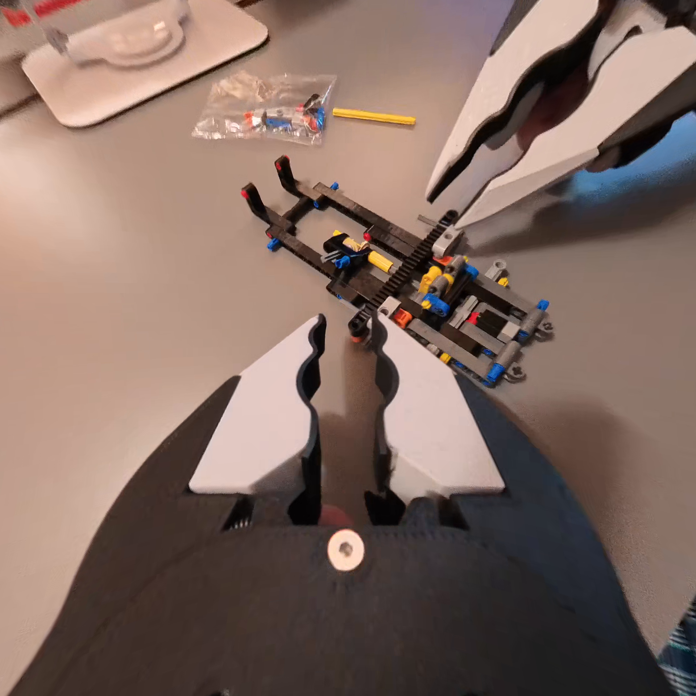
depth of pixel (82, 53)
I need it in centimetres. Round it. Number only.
31
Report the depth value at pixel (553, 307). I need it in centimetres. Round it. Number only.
18
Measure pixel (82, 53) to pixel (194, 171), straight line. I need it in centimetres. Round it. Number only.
24
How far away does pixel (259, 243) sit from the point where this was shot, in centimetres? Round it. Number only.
21
